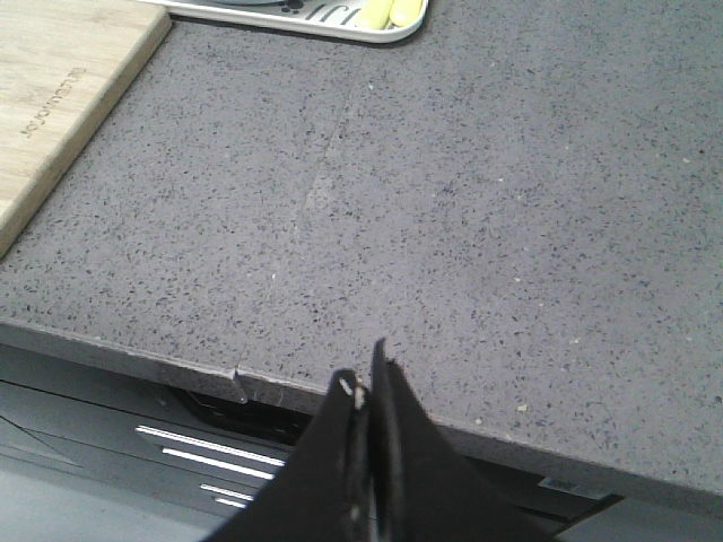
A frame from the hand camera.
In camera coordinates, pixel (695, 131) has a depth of 0.373 meters.
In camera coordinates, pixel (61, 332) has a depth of 0.295 meters.
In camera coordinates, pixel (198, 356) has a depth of 0.285 meters.
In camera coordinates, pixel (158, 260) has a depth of 0.319 meters.
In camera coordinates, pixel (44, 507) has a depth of 1.005 meters.
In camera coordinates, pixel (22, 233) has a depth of 0.331 meters.
